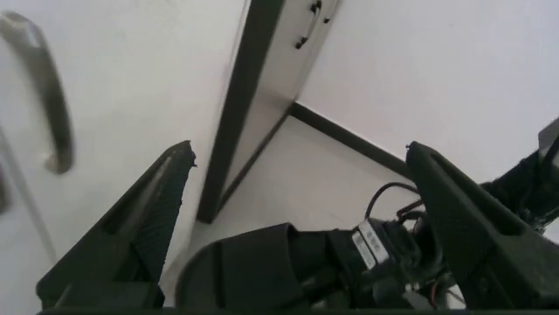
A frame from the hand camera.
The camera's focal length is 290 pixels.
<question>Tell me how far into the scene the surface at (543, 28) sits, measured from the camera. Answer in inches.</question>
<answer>31</answer>
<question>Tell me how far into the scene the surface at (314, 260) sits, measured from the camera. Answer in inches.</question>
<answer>13</answer>
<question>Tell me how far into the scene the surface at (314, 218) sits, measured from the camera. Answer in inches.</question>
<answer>37</answer>
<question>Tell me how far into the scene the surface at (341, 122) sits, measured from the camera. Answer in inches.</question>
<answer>46</answer>
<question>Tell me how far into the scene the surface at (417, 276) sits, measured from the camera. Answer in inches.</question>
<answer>11</answer>
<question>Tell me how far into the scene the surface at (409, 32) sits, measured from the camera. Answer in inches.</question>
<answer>36</answer>
